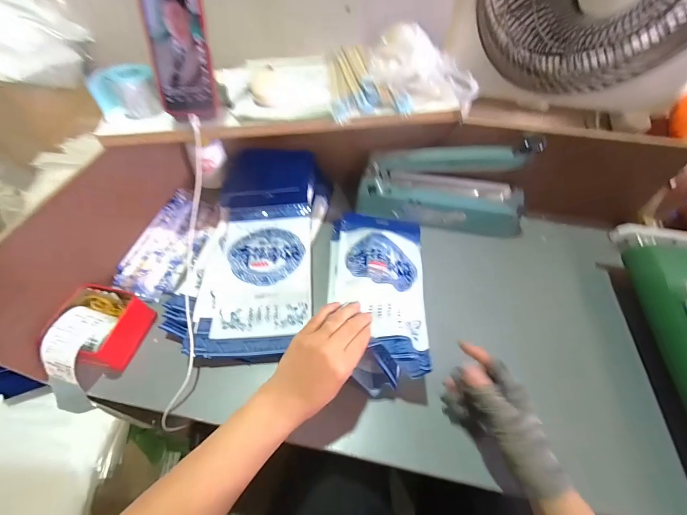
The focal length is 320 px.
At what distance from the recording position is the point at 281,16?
98.3 cm

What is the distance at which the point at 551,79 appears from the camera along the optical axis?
520 millimetres

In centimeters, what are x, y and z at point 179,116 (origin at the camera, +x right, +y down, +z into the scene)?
(-24.7, -21.3, 47.6)

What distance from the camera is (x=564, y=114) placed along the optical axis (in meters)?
0.574

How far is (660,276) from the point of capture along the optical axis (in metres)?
0.447

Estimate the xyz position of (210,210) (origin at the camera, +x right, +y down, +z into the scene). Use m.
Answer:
(-0.269, -0.095, 0.637)

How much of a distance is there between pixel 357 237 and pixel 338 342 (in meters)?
0.247

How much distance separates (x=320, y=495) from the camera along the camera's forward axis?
44.6 cm

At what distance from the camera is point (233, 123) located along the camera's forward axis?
0.482 meters

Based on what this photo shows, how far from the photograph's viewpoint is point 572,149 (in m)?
0.611

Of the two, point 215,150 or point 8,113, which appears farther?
point 8,113

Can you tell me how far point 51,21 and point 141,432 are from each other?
1.115m

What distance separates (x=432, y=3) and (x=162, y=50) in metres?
0.620

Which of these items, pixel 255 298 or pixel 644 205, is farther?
pixel 644 205

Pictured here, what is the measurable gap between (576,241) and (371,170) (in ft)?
1.252

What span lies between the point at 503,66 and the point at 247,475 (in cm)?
67.4

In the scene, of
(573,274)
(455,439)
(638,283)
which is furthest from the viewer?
(573,274)

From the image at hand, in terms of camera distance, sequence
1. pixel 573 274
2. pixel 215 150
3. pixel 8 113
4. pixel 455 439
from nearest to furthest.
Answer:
pixel 455 439
pixel 573 274
pixel 215 150
pixel 8 113

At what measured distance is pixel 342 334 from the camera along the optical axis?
35.7cm

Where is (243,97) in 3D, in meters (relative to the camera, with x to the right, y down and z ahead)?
(-0.163, -0.262, 0.517)

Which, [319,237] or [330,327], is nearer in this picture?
[330,327]

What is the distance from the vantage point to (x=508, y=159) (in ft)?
1.710

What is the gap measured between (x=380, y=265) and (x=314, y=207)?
8.52 inches
